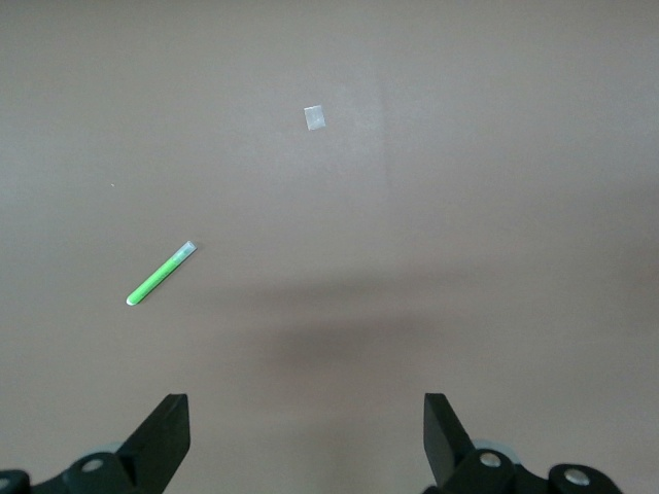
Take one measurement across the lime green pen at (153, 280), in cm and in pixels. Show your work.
Actual size ≈ 13.6 cm
Edges: (128, 304), (193, 244)
Size in the image = √((193 - 128)² + (304 - 244)²) = 88 px
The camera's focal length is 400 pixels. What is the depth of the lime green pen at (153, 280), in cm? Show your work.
Depth = focal length × actual size / size in the image = 400 × 13.6 / 88 = 61.8 cm
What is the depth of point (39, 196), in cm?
57.4
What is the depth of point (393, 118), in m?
0.542
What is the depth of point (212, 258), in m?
0.579
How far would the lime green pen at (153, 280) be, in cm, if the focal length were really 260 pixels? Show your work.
Depth = focal length × actual size / size in the image = 260 × 13.6 / 88 = 40.2 cm
